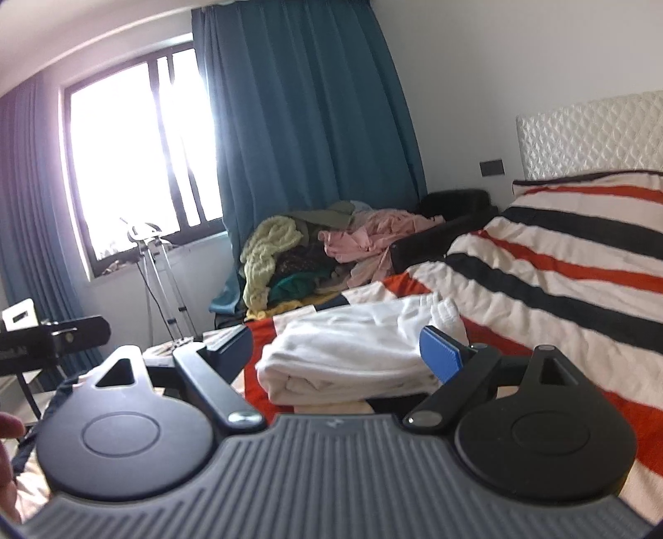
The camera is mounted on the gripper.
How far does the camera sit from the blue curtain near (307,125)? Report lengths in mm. I'd say 1862mm.
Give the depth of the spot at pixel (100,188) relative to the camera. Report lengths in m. It's about 1.639m away.
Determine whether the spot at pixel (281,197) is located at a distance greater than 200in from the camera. No.
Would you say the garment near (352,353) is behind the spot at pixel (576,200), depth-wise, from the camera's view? No.
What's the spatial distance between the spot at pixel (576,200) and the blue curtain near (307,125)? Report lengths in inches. Best guess: 62.7in.
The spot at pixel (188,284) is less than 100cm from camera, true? No.
